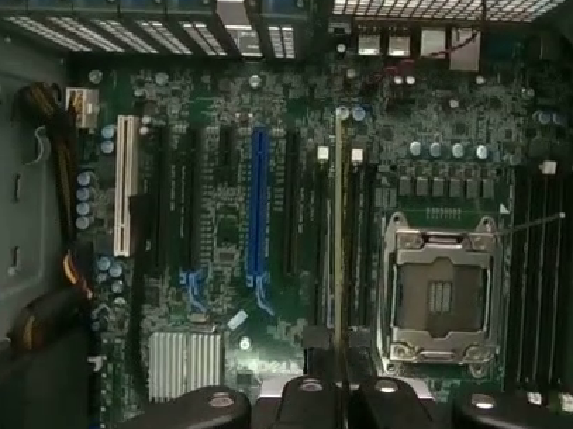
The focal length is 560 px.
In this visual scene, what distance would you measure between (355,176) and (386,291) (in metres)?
0.07

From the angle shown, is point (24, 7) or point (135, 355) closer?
point (24, 7)

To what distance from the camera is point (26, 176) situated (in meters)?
0.30

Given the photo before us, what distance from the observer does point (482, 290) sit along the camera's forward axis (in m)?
0.35

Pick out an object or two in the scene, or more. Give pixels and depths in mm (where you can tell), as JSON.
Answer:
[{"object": "motherboard", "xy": [220, 252], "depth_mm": 355}, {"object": "CPU socket", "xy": [438, 279], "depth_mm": 349}, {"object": "ram", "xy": [341, 238]}]

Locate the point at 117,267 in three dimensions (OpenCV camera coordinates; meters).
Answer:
(-0.105, 0.033, 0.350)

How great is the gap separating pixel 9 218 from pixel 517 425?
0.27 metres

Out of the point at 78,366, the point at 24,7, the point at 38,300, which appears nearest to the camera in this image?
the point at 24,7

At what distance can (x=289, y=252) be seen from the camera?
350mm

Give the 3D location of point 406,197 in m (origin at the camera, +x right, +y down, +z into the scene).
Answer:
(0.075, -0.011, 0.347)

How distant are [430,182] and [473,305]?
0.08m

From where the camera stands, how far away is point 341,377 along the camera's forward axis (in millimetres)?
126

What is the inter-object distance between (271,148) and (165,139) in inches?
2.59

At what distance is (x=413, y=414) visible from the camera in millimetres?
99

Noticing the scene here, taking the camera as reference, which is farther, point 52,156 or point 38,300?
point 52,156

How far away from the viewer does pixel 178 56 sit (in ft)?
1.12

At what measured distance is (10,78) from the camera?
28.0 cm

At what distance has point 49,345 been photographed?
0.978 feet
